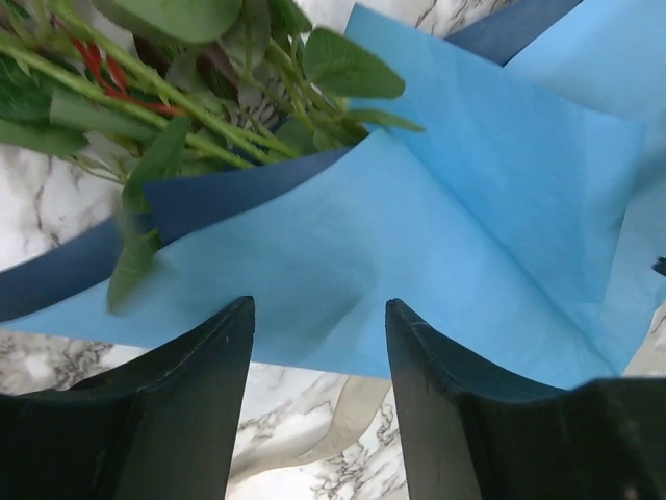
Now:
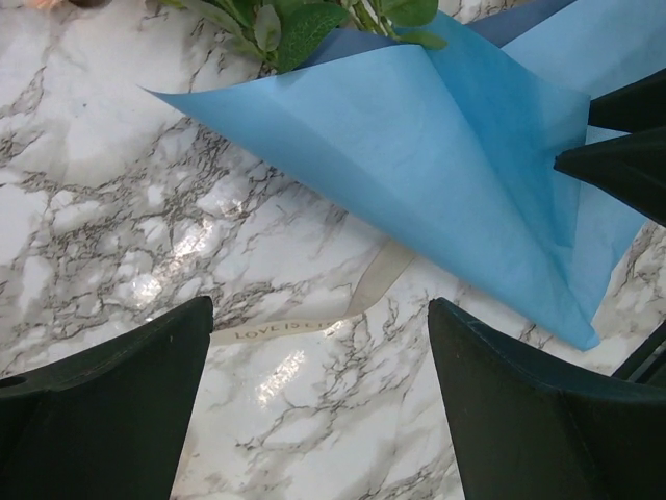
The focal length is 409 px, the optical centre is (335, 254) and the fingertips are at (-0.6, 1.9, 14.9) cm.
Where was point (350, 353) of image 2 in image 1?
[341, 469]
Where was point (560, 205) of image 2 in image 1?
[590, 265]
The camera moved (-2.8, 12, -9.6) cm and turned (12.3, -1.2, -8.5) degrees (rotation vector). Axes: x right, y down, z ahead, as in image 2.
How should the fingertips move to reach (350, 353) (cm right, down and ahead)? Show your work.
Match in image 1: (341, 469)
Lens distortion: small
Without the rotation = (341, 469) rotated by (-12.3, 1.2, 8.5) degrees = (307, 596)
Parallax in y = 596 - 353 = 243 px
Pixels from centre = 596 - 254 = 342 px
Depth = (focal length * move down - pixels from centre * move ahead) / parallax = (409 * 12 - 342 * (-9.6)) / 243 = (4908 - (-3283.2)) / 243 = 8191.2 / 243 = 33.7 cm
Right of the camera = (x - centre x) * depth / focal length = (350 - 335) * 33.7 / 409 = 1.2 cm
Down from the camera = (y - centre y) * depth / focal length = (353 - 254) * 33.7 / 409 = 8.2 cm
Offset = (right, down, depth) - fingertips = (1.2, 8.2, 33.7) - (-0.6, 1.9, 14.9) = (1.8, 6.3, 18.8) cm
Between the fingers? no
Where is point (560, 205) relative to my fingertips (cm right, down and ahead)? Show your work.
Match in image 1: (590, 265)
Lens distortion: small
Without the rotation = (590, 265) rotated by (-12.3, 1.2, 8.5) degrees = (601, 396)
Parallax in y = 396 - 205 = 191 px
Pixels from centre = 396 - 254 = 142 px
Depth = (focal length * move down - pixels from centre * move ahead) / parallax = (409 * 12 - 142 * (-9.6)) / 191 = (4908 - (-1363.2)) / 191 = 6271.2 / 191 = 32.8 cm
Right of the camera ~ 18.2 cm
Down from the camera ~ -4.0 cm
Offset = (right, down, depth) - fingertips = (18.2, -4.0, 32.8) - (-0.6, 1.9, 14.9) = (18.8, -5.9, 17.9) cm
Between the fingers? no
